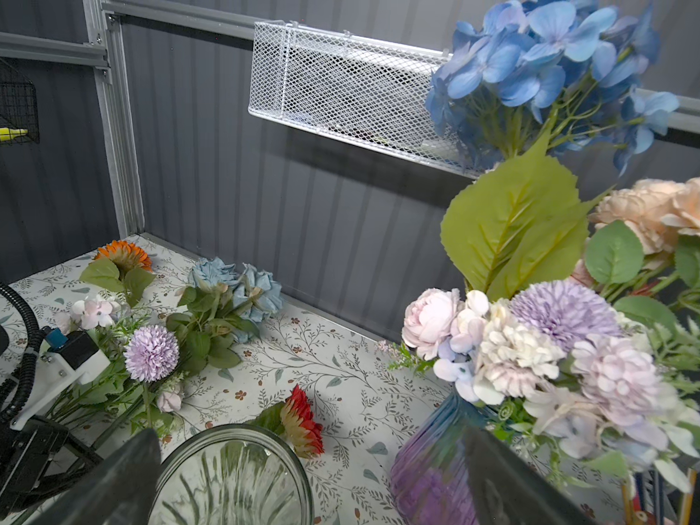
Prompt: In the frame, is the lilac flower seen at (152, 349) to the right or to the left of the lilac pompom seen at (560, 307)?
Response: Left

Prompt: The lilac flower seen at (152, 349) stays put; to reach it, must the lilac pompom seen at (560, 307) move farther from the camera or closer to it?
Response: Farther

